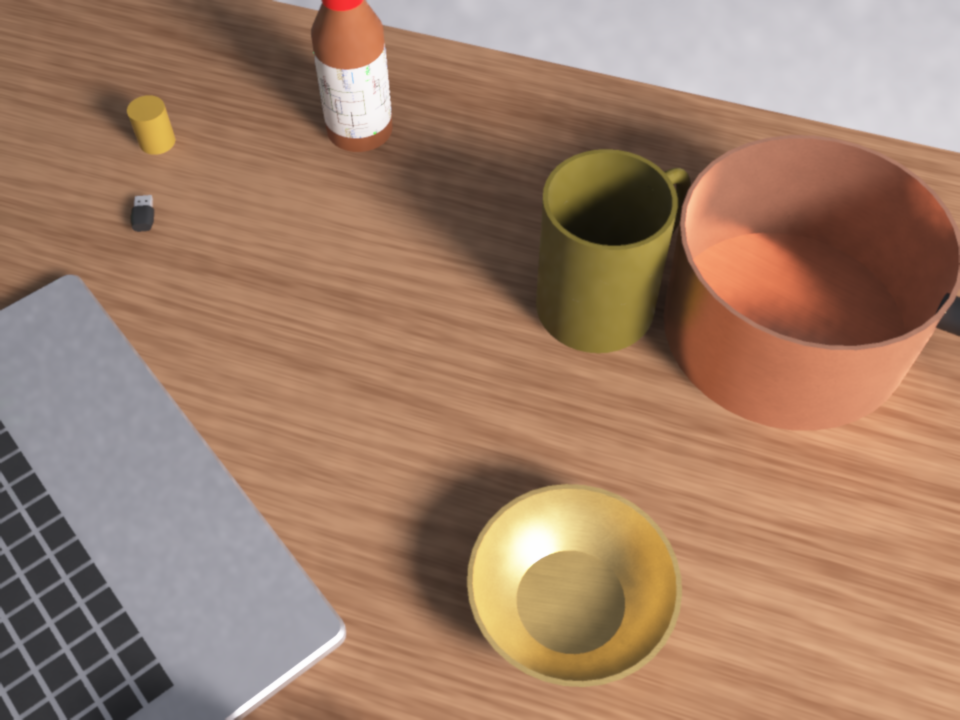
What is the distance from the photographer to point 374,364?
72.6cm

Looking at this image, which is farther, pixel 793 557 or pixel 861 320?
pixel 861 320

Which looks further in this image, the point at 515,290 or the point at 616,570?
the point at 515,290

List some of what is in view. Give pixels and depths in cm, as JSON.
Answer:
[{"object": "mug", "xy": [602, 279], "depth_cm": 66.4}, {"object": "USB stick", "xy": [142, 214], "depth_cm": 78.6}]

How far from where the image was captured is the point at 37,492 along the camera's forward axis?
66.0 cm

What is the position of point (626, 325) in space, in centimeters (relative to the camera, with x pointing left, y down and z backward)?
(-9.5, -2.2, -70.9)

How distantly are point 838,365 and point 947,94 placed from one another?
180.4 cm

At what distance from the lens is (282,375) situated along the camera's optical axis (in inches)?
28.40

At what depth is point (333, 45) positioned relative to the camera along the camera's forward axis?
75.3 centimetres

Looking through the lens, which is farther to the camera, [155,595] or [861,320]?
[861,320]

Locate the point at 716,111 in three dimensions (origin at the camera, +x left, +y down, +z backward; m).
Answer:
(-0.186, -0.195, -0.857)

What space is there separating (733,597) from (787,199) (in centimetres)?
28.4

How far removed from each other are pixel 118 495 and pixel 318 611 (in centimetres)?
14.7

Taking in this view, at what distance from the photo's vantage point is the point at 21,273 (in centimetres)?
77.0

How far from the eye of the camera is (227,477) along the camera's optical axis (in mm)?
666

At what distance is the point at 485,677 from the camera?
1.999 ft

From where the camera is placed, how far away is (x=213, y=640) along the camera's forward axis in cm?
60.9
